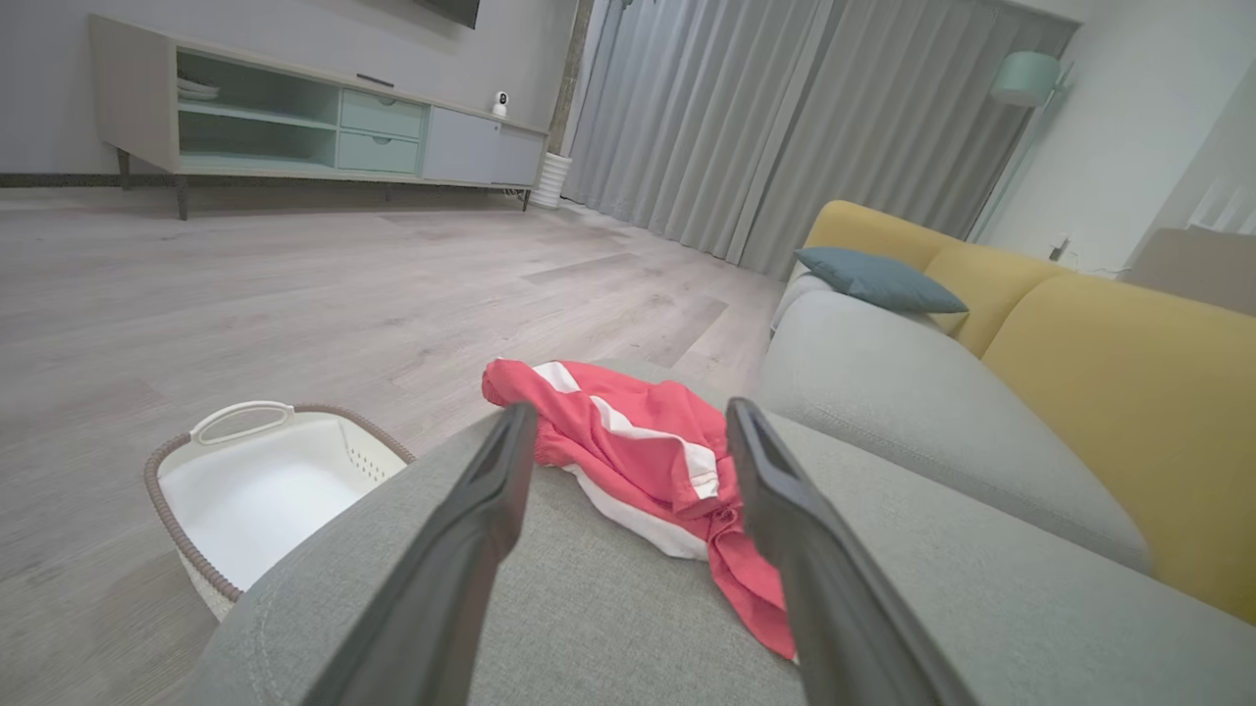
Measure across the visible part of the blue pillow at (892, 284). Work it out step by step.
True size ≈ 64.7 cm
Edges: (795, 252), (968, 310)
Size in pixels = sqrt((968 - 795)^2 + (310 - 252)^2) = 182 px
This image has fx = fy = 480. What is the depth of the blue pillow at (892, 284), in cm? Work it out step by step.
Distance = focal length * true size / size in pixels = 480 * 64.7 / 182 = 170.6 cm
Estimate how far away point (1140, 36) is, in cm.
194.5
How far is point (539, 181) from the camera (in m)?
3.24
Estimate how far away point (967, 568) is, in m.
0.36
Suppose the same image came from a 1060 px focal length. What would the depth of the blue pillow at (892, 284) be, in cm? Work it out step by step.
Distance = focal length * true size / size in pixels = 1060 * 64.7 / 182 = 376.8 cm
